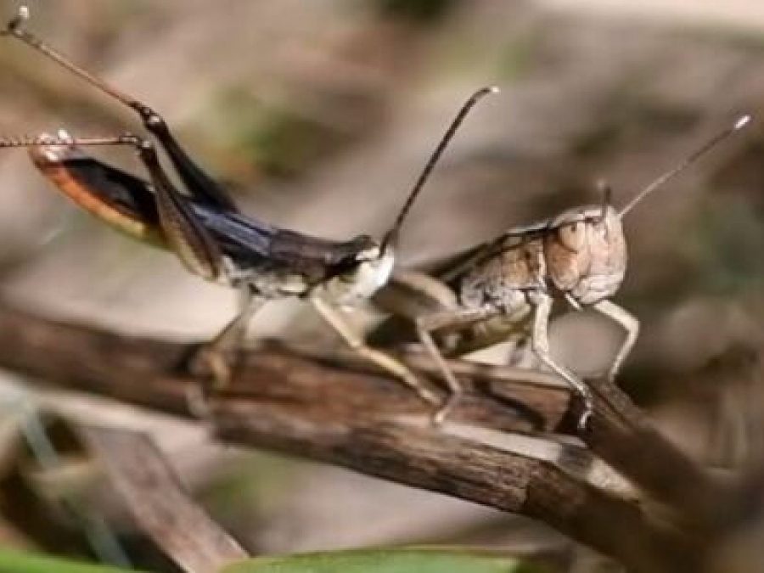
1. Please report the distance between the lens and the brown grasshopper at pixel (525, 286).
12.2cm
